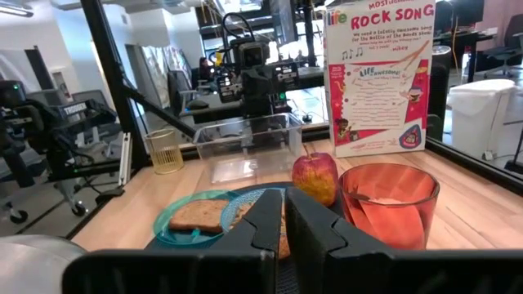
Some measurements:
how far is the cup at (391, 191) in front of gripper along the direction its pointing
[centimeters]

15.8 centimeters

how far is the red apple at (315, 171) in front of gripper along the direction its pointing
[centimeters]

27.1 centimeters

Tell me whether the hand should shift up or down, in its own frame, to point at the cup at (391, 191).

down

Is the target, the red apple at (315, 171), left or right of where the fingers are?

right

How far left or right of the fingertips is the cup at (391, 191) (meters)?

right by 0.133 meters

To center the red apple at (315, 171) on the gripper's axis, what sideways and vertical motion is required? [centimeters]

right by 7.3 centimeters / down by 12.0 centimeters

